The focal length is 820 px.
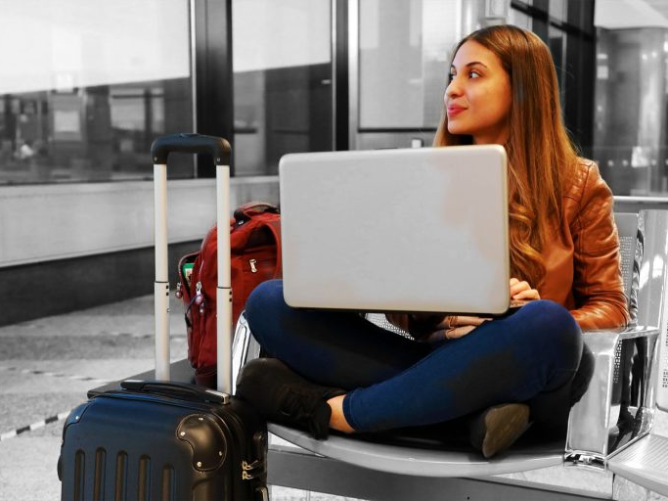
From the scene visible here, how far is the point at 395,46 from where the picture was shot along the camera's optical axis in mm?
7305

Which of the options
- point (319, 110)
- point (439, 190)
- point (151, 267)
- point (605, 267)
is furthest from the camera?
point (319, 110)

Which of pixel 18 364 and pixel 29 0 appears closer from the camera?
pixel 18 364

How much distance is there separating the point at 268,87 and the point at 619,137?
121 inches

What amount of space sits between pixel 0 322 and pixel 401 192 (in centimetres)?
366

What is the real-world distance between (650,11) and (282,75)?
10.4 feet

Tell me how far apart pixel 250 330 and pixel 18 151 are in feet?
12.2

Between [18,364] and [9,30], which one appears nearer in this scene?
[18,364]

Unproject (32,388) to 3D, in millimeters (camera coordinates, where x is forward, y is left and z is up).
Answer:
(3005, 1101, -506)

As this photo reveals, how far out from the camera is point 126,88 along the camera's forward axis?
5510 mm

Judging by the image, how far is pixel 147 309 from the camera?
4822mm

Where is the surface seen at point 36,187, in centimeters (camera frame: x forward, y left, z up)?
(451, 163, 35)

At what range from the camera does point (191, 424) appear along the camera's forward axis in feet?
3.82

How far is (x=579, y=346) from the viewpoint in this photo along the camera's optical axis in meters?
1.13

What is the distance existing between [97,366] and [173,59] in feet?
10.4

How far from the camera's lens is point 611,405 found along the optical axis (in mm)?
1166

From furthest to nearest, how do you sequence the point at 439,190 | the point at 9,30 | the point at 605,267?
the point at 9,30, the point at 605,267, the point at 439,190

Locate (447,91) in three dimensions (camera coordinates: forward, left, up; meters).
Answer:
(1.45, -0.20, 0.28)

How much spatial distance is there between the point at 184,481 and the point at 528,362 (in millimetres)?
511

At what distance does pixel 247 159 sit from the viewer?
6730 millimetres

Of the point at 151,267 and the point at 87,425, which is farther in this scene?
the point at 151,267

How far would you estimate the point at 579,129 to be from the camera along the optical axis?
24.2ft

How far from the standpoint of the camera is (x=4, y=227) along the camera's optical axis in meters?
4.30
